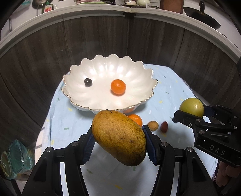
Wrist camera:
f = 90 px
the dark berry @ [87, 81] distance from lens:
291 millimeters.
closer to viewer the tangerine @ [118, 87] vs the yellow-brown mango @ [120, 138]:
The yellow-brown mango.
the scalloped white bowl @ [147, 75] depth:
290 millimeters.
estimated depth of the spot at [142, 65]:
313 millimeters.
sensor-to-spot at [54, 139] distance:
181 millimeters.
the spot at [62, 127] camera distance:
207 millimeters.
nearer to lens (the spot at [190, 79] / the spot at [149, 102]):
The spot at [149, 102].
